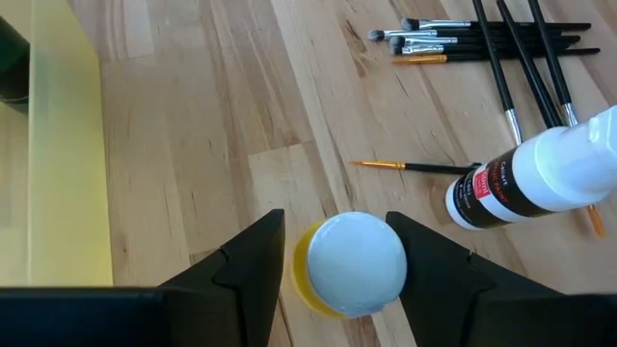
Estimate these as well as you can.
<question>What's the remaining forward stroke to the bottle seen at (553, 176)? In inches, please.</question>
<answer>0.6</answer>
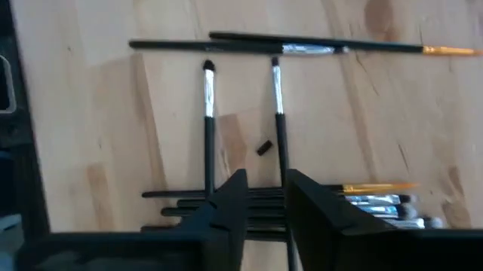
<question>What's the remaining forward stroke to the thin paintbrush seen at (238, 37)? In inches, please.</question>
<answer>2.9</answer>
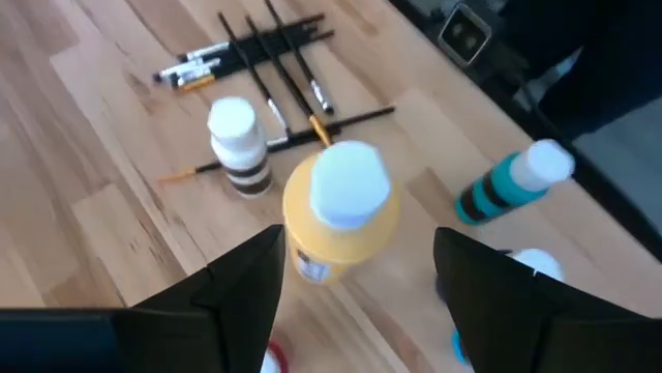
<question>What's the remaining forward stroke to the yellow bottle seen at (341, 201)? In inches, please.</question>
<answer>0.2</answer>
